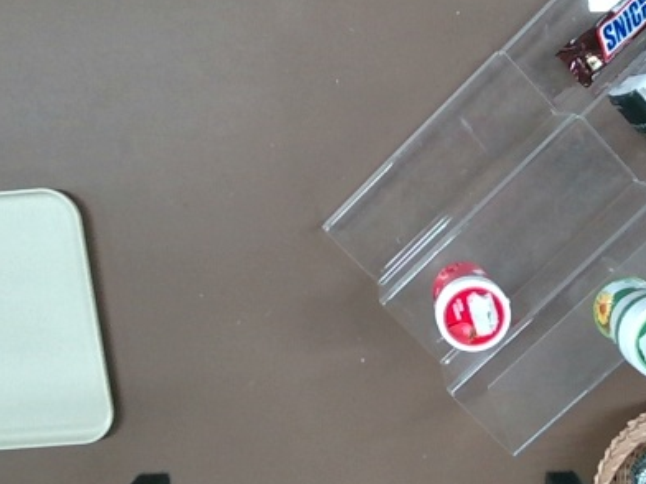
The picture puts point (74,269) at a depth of 26 inches.
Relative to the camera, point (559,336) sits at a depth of 22 inches.
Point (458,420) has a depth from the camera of 24 inches.
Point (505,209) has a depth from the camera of 23 inches.
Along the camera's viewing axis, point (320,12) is 23 inches out.
